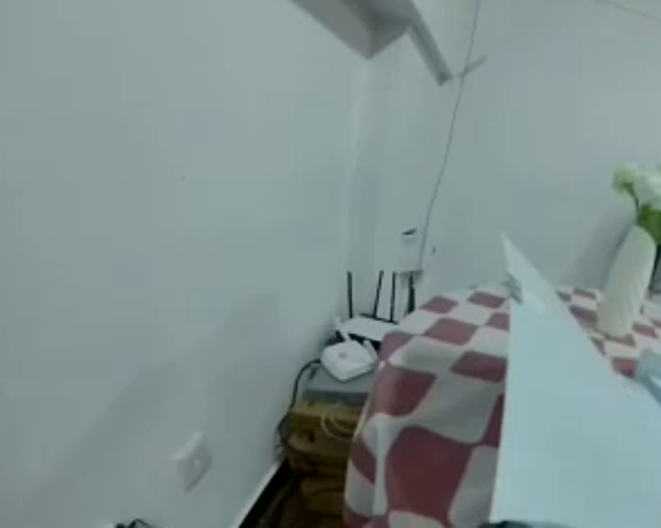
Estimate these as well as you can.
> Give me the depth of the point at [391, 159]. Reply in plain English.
The depth of the point at [391, 159] is 1311 millimeters.
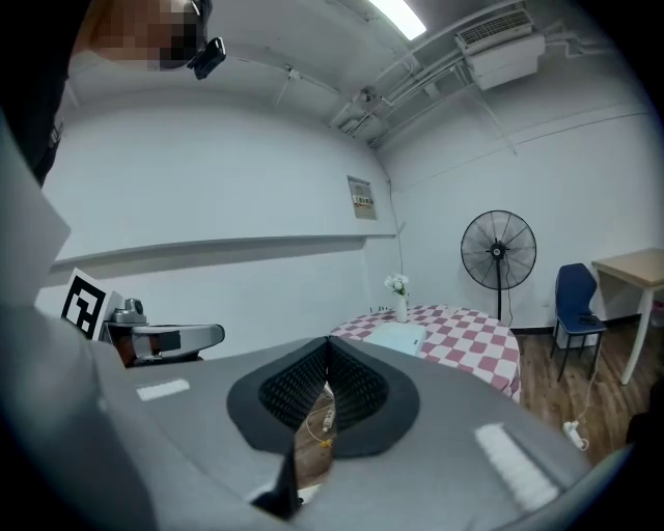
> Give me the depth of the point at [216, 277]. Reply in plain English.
The depth of the point at [216, 277] is 1005 millimeters.
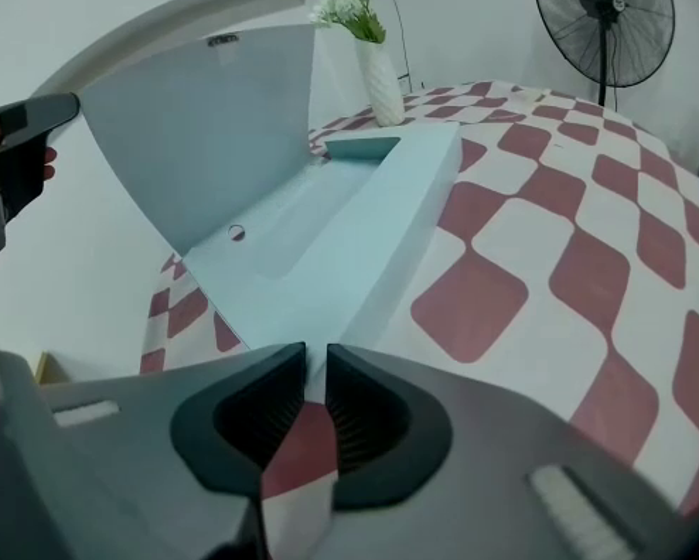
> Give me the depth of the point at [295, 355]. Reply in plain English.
The depth of the point at [295, 355] is 102 millimeters.
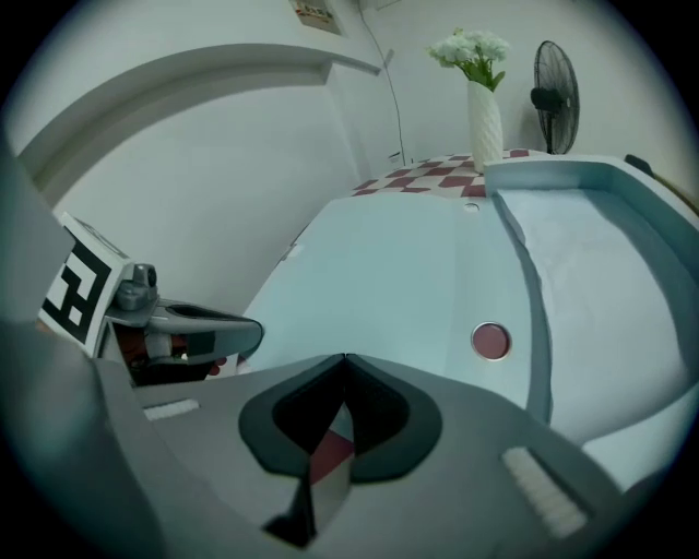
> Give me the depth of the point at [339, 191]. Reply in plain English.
The depth of the point at [339, 191] is 1004 millimeters.
